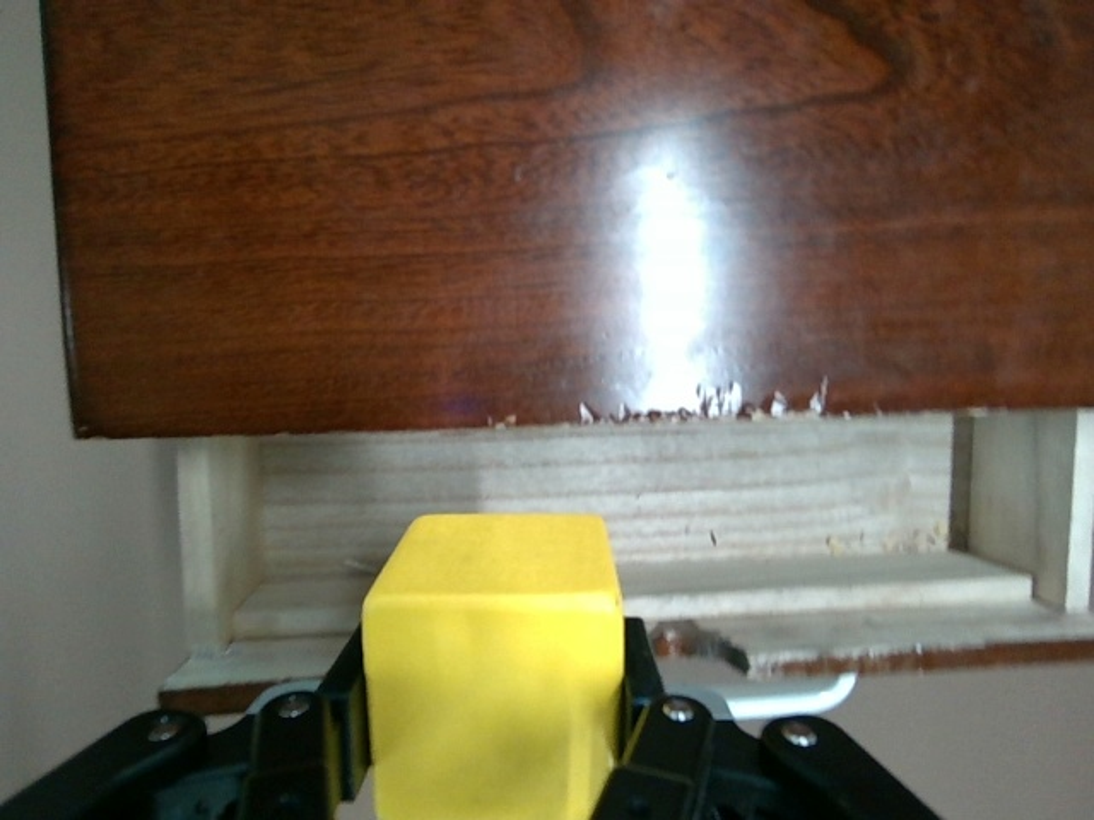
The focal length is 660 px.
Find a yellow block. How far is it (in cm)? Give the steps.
Location: (491, 619)
Edges: (364, 667), (623, 667)
Apparent span = 623 − 364 = 259 px
True span ≈ 4.9 cm
Distance = focal length × true span ÷ apparent span = 660 × 4.9 ÷ 259 = 12.5 cm
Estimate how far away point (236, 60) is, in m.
0.17
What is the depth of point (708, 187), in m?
0.19
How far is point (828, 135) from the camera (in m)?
0.19
